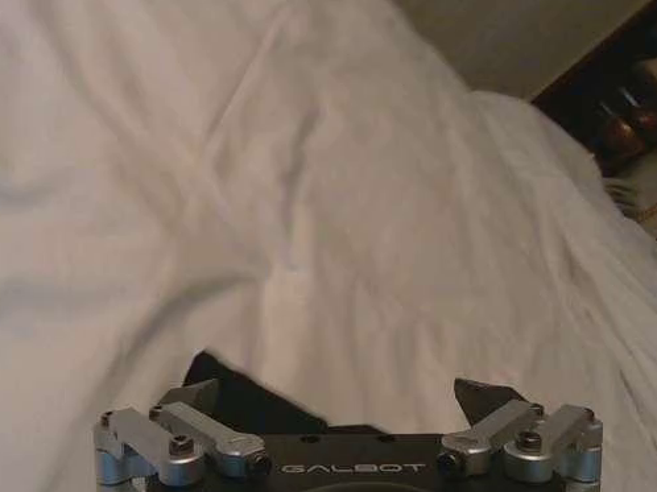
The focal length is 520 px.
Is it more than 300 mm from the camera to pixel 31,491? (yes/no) no
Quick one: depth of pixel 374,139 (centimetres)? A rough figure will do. around 71 cm
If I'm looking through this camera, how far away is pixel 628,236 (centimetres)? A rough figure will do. around 130 cm
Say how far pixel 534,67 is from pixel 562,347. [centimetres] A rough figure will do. around 324 cm
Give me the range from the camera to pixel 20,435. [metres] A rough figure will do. around 0.21 m
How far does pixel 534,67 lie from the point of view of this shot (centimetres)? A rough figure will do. around 354 cm
